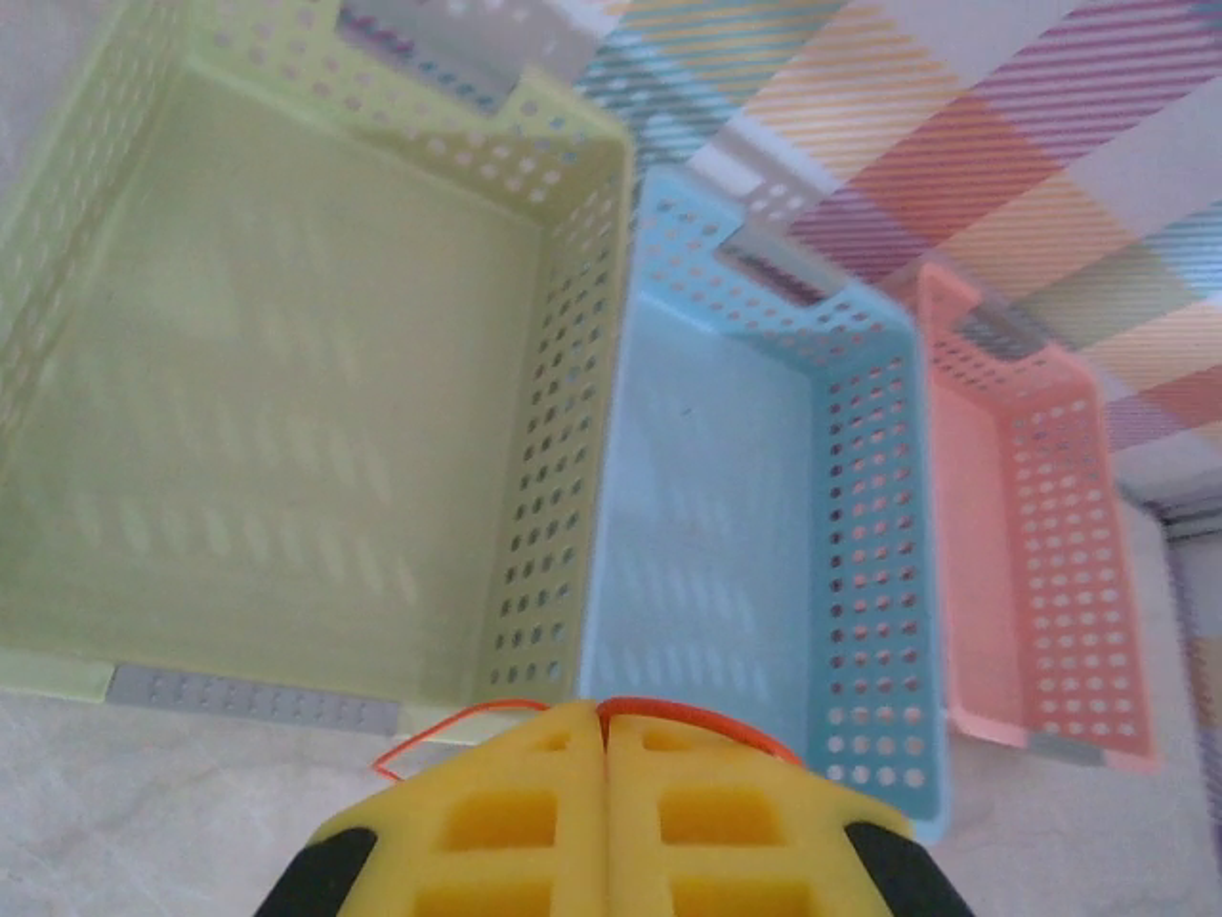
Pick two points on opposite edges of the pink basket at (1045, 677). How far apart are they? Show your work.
Physical span: about 29.6 cm
Edge pixels: (991, 305), (1056, 755)
Apparent span = sqrt((1056 - 991)^2 + (755 - 305)^2) = 455 px
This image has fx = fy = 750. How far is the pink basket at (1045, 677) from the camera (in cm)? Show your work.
Depth = focal length * physical span / apparent span = 750 * 29.6 / 455 = 48.8 cm
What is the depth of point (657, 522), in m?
0.409
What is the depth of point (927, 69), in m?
0.401
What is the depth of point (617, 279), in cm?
34.0
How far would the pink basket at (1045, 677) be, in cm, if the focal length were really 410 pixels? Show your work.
Depth = focal length * physical span / apparent span = 410 * 29.6 / 455 = 26.7 cm
